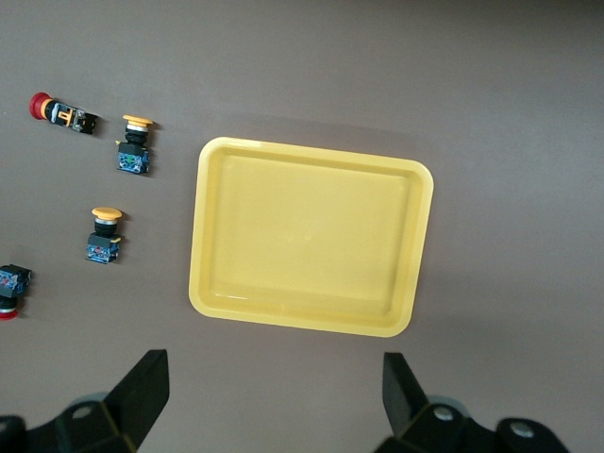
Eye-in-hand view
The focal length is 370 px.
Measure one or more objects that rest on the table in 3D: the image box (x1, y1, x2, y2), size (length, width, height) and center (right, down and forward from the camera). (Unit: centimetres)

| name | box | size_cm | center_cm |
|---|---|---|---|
| yellow plastic tray | [189, 138, 433, 337] | [33.2, 26.4, 2.6] | [0.9, 2.0, 54.1] |

